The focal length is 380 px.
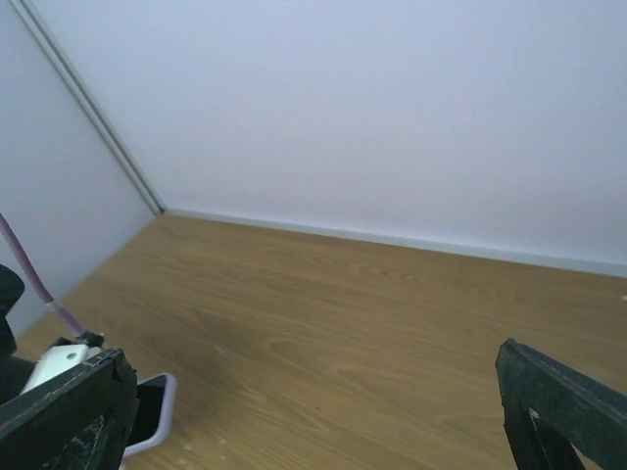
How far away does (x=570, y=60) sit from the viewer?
36.3cm

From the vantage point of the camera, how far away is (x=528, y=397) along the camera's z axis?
0.267 ft

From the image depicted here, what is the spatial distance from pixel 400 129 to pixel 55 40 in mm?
724

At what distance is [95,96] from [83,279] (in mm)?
398

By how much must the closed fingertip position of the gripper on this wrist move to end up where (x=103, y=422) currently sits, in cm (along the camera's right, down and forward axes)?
(-4.7, 0.8, -1.3)

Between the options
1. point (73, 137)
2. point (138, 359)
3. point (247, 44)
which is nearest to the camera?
point (247, 44)

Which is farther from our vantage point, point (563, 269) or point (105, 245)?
point (105, 245)

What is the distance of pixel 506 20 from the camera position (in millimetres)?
367

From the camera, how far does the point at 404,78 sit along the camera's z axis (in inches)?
17.96

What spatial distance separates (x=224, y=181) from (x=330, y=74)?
365 mm

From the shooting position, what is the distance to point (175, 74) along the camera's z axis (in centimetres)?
64.8

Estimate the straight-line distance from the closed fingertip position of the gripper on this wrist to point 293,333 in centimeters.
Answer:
45.1

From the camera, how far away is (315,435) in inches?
16.35

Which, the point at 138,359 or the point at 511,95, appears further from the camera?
the point at 138,359

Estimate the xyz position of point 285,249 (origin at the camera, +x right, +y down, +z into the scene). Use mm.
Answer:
(-53, 23, 688)

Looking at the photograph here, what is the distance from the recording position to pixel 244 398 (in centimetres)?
47.8

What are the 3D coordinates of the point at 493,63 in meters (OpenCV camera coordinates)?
(0.186, -0.181, 0.397)

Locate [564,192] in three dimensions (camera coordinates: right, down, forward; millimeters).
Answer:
(297, -52, 451)

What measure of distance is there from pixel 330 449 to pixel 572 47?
46.1 centimetres

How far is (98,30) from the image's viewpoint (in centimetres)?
67.2

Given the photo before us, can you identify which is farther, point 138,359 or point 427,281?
point 138,359

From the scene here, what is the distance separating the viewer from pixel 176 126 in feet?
2.443

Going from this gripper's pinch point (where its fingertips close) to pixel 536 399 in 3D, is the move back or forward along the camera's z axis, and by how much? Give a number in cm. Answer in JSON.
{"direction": "back", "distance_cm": 1.7}

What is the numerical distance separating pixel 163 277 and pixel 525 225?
2.051 feet

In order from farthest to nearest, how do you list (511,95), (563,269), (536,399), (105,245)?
(105,245) > (563,269) > (511,95) > (536,399)

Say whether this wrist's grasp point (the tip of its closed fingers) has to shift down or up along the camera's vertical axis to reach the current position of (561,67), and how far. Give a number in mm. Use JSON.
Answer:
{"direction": "up", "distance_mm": 199}

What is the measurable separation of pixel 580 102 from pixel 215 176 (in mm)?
629
